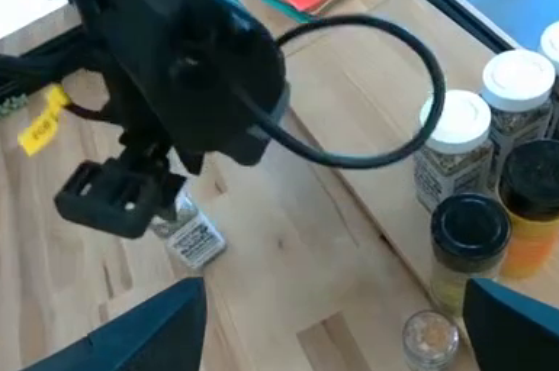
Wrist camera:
(1) From the camera's view, is it untrue that the silver-lidded spice jar at column 195, row 242 is not to the left of the small jar at column 543, row 165?
Solution: Yes
(2) Reading the scene right to left like a line of text, which comes first, the silver-lidded spice jar at column 195, row 242 or the small jar at column 543, row 165?
Solution: The small jar
(3) Would the white-lidded jar at column 519, row 76 sit on the left once the photo is rotated through 180 degrees?
Solution: Yes
